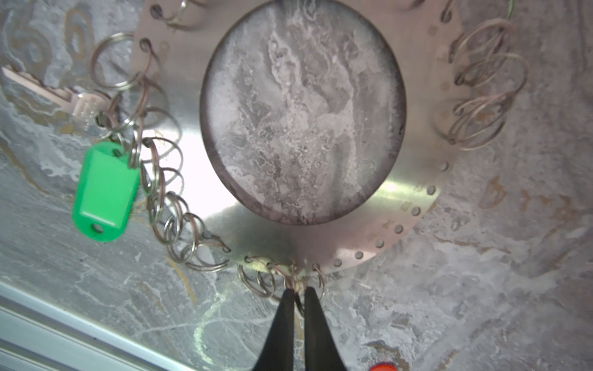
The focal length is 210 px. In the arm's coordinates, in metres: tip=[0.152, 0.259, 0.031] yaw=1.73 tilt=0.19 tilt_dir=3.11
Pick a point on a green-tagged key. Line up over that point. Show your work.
Green-tagged key: at (108, 184)
Where the gripper would land: (294, 273)
Error right in the image ≈ -0.083 m
Error up in the image ≈ 0.048 m
Image right, in the arm's axes = (cos(yaw), sin(yaw)) = (cos(1.73), sin(1.73)) = (-0.159, 0.987)
Image up, in the arm's axes = (-sin(yaw), cos(yaw)) = (-0.987, -0.159)
Move = error right × image right + error up × image up = -0.083 × (-0.159, 0.987) + 0.048 × (-0.987, -0.159) = (-0.034, -0.090) m
Goal = tip + move = (0.152, 0.259) + (-0.034, -0.090) = (0.118, 0.169) m
Distance to move = √((-0.034)² + (-0.090)²) = 0.096 m
Lined up to begin with (within 0.02 m)? 0.096 ≥ 0.02, so no
